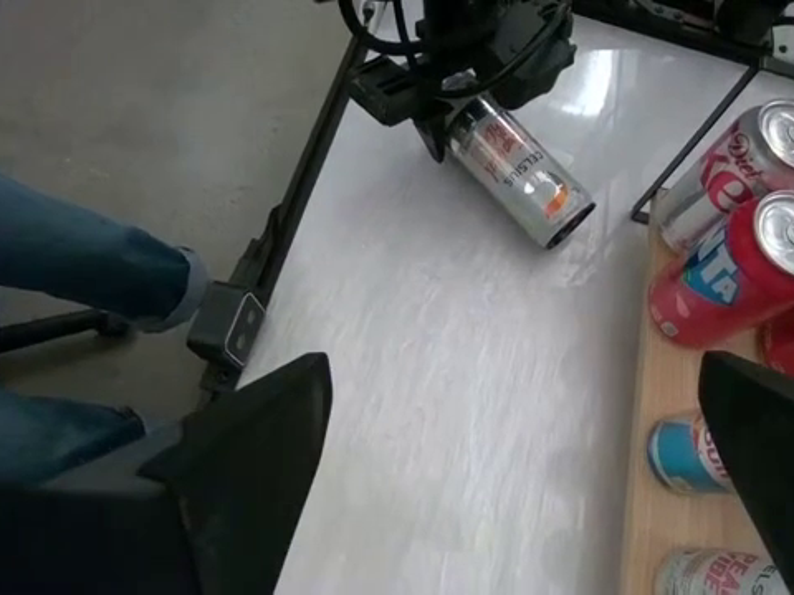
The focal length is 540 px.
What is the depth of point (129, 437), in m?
0.872
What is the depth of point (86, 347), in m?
1.065
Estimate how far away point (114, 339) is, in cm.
108.1
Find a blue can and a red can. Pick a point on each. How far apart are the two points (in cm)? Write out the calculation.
Blue can: pixel (687, 465), depth ≈ 30.4 cm
Red can: pixel (760, 266), depth ≈ 28.1 cm
Gap across the image ≈ 11.6 cm
Depth gap = 30.4 - 28.1 = 2.3 cm
Total distance = sqrt(gap across the image^2 + depth gap^2) = sqrt(11.6^2 + 2.3^2) = 11.8 cm
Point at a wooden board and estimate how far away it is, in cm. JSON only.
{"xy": [672, 519], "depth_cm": 33.8}
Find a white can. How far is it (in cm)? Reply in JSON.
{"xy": [697, 571], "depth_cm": 29.2}
